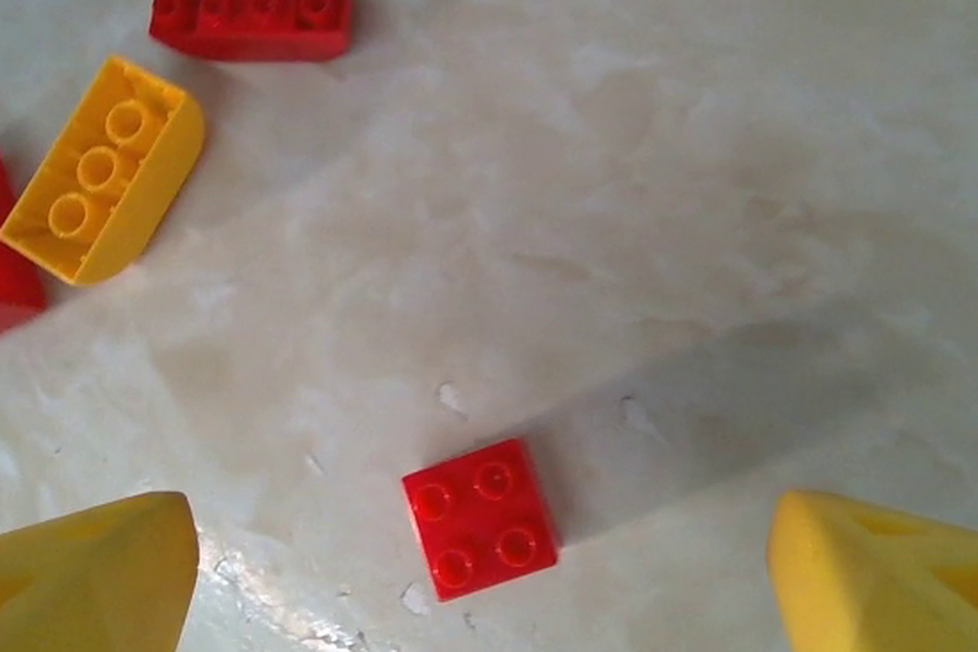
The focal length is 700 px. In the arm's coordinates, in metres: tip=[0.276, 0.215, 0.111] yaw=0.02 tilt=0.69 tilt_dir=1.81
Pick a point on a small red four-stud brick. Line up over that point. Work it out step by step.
Small red four-stud brick: pixel (481, 517)
Going straight down, the gripper lands at: (541, 478)
Error right in the image ≈ -0.014 m
Error up in the image ≈ -0.009 m
Image right, in the arm's axes = (cos(yaw), sin(yaw)) = (cos(0.02), sin(0.02)) = (1.000, 0.020)
Image up, in the arm's axes = (-sin(yaw), cos(yaw)) = (-0.020, 1.000)
Move = error right × image right + error up × image up = -0.014 × (1.000, 0.020) + (-0.009) × (-0.020, 1.000) = (-0.014, -0.009) m
New position = tip + move = (0.276, 0.215) + (-0.014, -0.009) = (0.262, 0.206) m
Distance to move = √((-0.014)² + (-0.009)²) = 0.017 m
Lined up before the move (within 0.02 m)? 0.017 < 0.02, so yes
